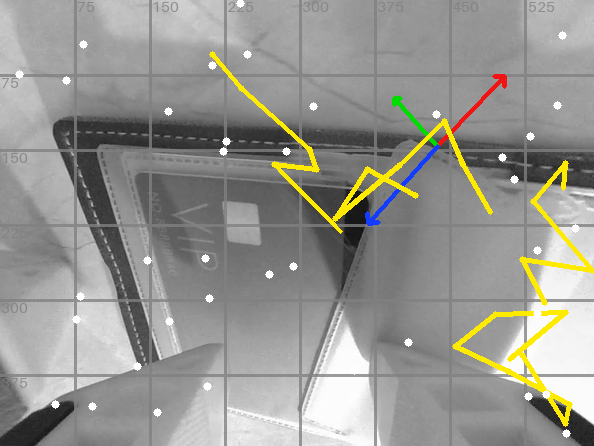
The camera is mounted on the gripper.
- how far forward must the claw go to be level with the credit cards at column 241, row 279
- 0.012 m
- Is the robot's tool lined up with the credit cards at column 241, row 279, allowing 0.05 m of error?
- yes
